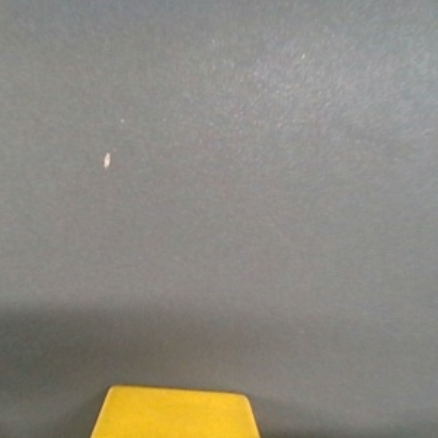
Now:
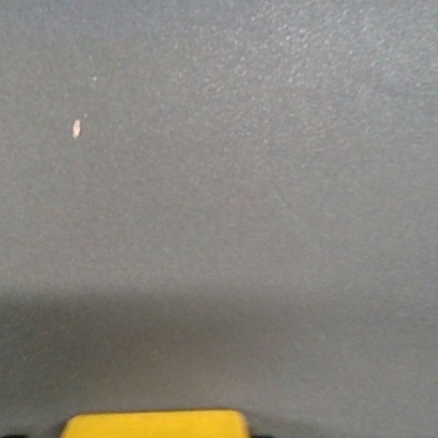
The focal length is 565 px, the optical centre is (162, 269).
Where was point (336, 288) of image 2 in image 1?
[314, 292]
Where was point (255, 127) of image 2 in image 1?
[250, 162]
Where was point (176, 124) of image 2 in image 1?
[187, 158]
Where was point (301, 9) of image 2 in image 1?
[288, 69]
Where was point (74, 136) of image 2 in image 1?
[105, 166]
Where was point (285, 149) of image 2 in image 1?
[274, 179]
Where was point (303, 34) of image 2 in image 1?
[289, 89]
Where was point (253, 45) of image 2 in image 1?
[250, 97]
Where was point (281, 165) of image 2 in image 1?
[271, 192]
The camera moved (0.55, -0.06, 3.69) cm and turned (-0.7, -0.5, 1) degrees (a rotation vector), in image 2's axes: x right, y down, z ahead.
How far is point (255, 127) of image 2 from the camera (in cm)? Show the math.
In image 1: (250, 162)
Lens distortion: small
Corrected for the turn = (250, 162) rotated by (0.7, 0.5, -1) degrees = (253, 153)
Shift in y = 153 − 127 = 26 px
Pixels from centre = 153 − 269 = -116 px
Depth = (focal length × move down − pixels from centre × move ahead) / shift = (565 × (-0.06) − (-116) × 3.69) / 26 = (-33.9 − (-428.04)) / 26 = 394.14 / 26 = 15.2 cm
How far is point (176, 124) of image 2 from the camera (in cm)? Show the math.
In image 1: (187, 158)
Lens distortion: small
Corrected for the turn = (187, 158) rotated by (0.7, 0.5, -1) degrees = (190, 150)
Shift in y = 150 − 124 = 26 px
Pixels from centre = 150 − 269 = -119 px
Depth = (focal length × move down − pixels from centre × move ahead) / shift = (565 × (-0.06) − (-119) × 3.69) / 26 = (-33.9 − (-439.11)) / 26 = 405.21 / 26 = 15.6 cm
